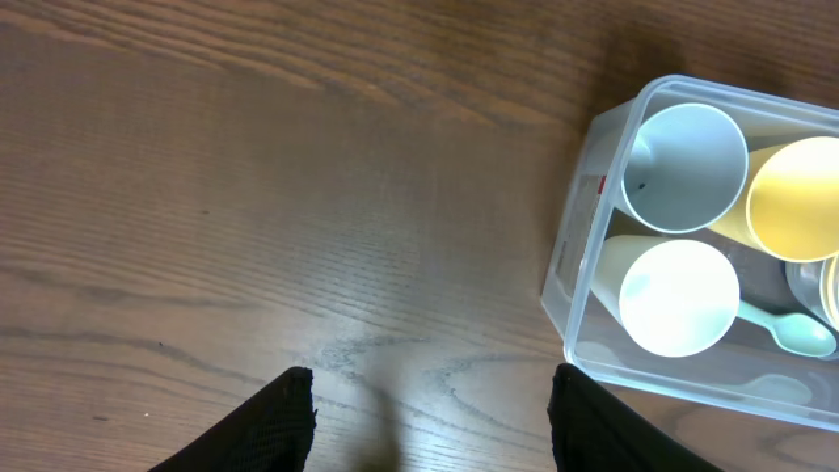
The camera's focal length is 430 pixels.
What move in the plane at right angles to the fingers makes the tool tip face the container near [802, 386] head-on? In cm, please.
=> right: 33.0, then down: 20.5
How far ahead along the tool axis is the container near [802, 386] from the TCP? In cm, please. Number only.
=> 20.1
